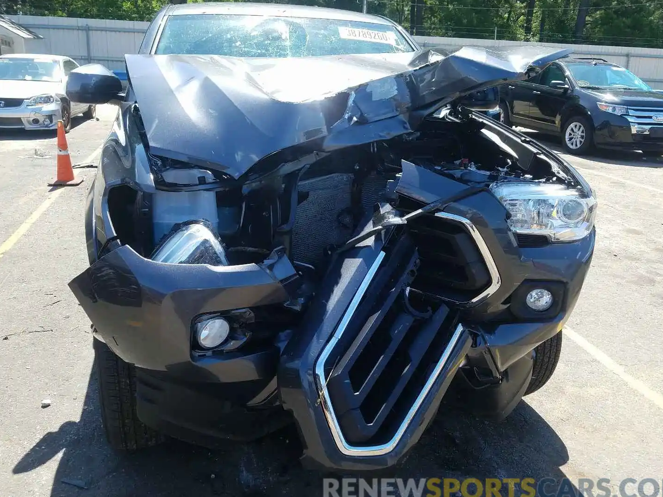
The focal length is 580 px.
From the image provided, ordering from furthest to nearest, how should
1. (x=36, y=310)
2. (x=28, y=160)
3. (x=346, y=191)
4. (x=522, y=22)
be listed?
(x=522, y=22) → (x=28, y=160) → (x=36, y=310) → (x=346, y=191)

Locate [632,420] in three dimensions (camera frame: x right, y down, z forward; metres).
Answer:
(1.53, 0.88, 2.98)

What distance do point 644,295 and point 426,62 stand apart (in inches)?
126

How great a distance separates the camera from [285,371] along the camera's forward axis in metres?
1.78

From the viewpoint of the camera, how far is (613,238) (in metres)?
5.99

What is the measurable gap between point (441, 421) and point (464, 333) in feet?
3.49

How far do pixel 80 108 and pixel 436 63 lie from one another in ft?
40.8

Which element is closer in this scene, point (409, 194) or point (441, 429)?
point (409, 194)

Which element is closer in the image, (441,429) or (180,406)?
(180,406)

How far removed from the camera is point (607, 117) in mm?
10147

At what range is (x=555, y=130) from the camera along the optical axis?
37.0 feet

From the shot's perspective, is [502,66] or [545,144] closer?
[502,66]

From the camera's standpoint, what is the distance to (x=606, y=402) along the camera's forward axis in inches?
123

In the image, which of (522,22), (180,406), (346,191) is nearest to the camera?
(180,406)

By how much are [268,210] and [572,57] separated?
11.1 m

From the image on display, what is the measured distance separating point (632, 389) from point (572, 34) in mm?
41920

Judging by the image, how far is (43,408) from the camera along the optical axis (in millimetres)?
2859

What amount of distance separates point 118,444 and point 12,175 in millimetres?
6697

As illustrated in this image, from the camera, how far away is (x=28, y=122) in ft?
36.3

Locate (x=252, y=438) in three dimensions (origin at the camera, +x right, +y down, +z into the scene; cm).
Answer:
(-27, 65, 201)

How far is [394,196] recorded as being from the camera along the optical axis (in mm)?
2128

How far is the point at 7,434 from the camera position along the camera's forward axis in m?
2.66

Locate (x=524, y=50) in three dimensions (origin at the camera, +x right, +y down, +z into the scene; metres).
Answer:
(0.79, -0.82, 2.40)
